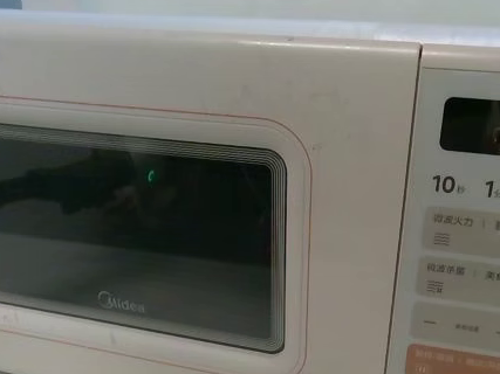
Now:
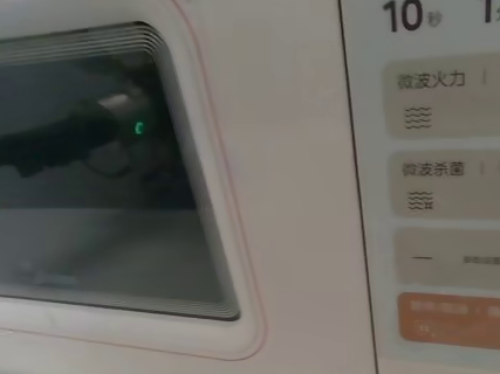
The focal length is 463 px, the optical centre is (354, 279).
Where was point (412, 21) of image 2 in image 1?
[448, 188]
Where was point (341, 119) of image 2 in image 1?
[394, 231]
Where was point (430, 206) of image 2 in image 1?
[440, 290]
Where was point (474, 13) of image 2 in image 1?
[483, 191]
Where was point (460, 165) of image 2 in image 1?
[462, 269]
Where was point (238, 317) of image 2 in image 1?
[280, 350]
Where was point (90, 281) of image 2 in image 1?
[158, 310]
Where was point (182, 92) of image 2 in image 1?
[288, 196]
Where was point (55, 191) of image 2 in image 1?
[156, 240]
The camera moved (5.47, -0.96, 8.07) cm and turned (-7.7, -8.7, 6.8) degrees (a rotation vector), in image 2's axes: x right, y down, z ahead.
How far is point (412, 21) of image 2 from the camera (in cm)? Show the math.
Same point in image 1: (448, 188)
Lens distortion: small
Without the rotation = (448, 188) rotated by (7.7, 8.7, -6.8) degrees = (513, 100)
Shift in x = 513 − 412 = 101 px
Pixels from centre = 513 − 354 = 159 px
Depth = (focal length × move right − pixels from centre × move ahead) / shift = (463 × 5.47 − 159 × 8.07) / 101 = (2532.61 − 1283.13) / 101 = 1249.48 / 101 = 12.4 cm
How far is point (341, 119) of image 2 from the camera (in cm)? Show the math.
Same point in image 1: (394, 231)
Lens distortion: small
Without the rotation = (394, 231) rotated by (7.7, 8.7, -6.8) degrees = (458, 156)
Shift in x = 458 − 341 = 117 px
Pixels from centre = 458 − 354 = 104 px
Depth = (focal length × move right − pixels from centre × move ahead) / shift = (463 × 5.47 − 104 × 8.07) / 117 = (2532.61 − 839.28) / 117 = 1693.33 / 117 = 14.5 cm
